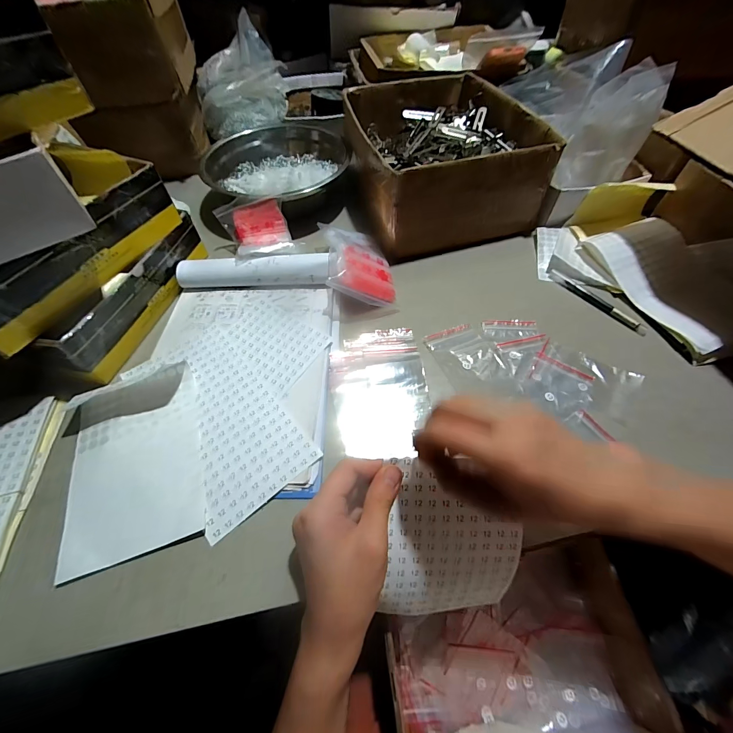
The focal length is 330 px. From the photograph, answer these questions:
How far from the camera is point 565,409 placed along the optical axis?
1.194 ft

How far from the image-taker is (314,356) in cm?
40.2

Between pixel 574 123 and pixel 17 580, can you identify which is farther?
pixel 574 123

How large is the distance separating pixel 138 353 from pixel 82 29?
46.2cm

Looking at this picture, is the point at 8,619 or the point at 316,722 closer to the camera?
the point at 316,722

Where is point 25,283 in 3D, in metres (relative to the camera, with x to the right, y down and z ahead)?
(-0.319, -0.078, 0.313)

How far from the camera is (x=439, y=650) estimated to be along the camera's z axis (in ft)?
1.142

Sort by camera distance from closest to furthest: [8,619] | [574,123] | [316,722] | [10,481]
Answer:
[316,722]
[8,619]
[10,481]
[574,123]

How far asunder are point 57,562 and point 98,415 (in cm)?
14.3

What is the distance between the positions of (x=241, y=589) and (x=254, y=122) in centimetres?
78.9

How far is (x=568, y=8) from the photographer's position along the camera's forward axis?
0.598 metres

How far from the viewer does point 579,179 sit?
1.633 feet

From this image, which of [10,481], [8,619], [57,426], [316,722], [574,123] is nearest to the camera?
[316,722]

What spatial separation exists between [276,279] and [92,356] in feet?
0.740

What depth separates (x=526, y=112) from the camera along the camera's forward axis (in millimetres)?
506

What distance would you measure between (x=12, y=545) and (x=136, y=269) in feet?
0.972

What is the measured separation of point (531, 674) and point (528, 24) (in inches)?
44.78

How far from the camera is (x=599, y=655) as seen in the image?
357mm

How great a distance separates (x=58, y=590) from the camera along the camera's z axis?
0.276m

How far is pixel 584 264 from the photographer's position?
0.474m

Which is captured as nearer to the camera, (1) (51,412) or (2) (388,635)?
(2) (388,635)

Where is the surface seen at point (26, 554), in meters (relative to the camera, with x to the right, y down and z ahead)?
(-0.296, 0.164, 0.292)

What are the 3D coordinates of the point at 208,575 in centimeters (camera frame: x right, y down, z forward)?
(-13.3, 17.6, 28.2)
